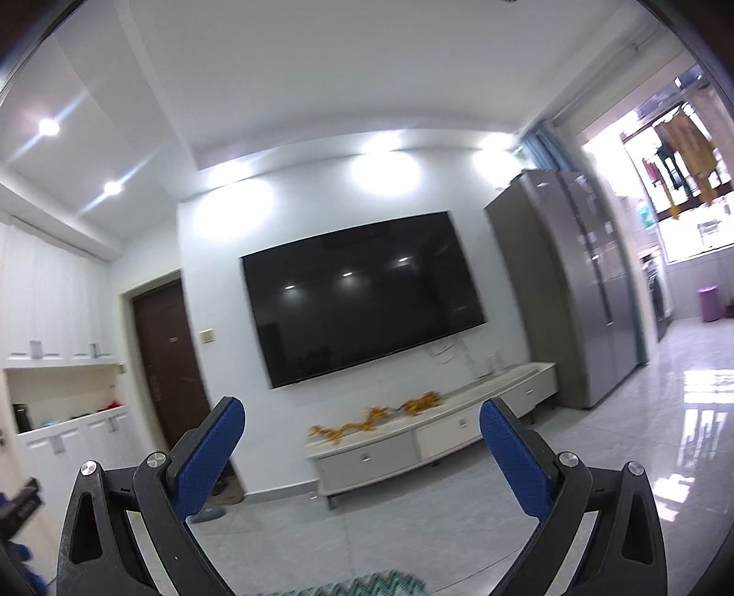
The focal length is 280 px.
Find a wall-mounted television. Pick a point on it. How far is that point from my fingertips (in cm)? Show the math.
Where the fingertips would meet: pixel (365, 397), depth ~ 12.9 cm
Wall-mounted television: pixel (363, 298), depth ~ 181.0 cm
Forward = object depth - fingertip depth = 181.0 - 12.9 = 168.1 cm
Right of the fingertips ~ 0.1 cm
Down from the fingertips ~ -17.3 cm
Straight-line distance = sqrt(forward**2 + right**2 + down**2) = sqrt(168.1**2 + 0.1**2 + (-17.3)**2) = 169.0 cm
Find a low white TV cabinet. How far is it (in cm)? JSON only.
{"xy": [436, 440], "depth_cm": 157.1}
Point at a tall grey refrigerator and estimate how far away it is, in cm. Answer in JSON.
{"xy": [574, 294], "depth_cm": 146.9}
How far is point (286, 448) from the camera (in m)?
1.721
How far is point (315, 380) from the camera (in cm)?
177.9
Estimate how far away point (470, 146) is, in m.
2.185
